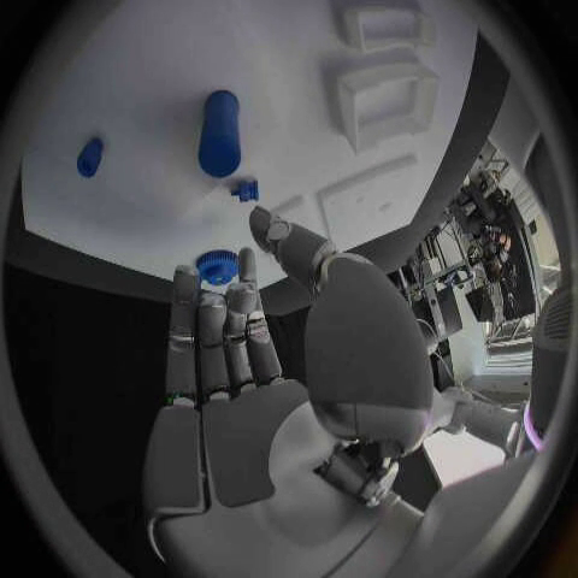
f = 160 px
The gear located at (217,264) and the surface at (272,152): which of them is farther from the lens?
1. the surface at (272,152) 2. the gear located at (217,264)
Answer: 2
The surface at (202,236) and the surface at (273,278): which of them is farther from the lens?
1. the surface at (202,236) 2. the surface at (273,278)
Answer: 2
The surface at (139,283) and the surface at (305,207): which of them is farther from the lens?
1. the surface at (305,207) 2. the surface at (139,283)
Answer: 2
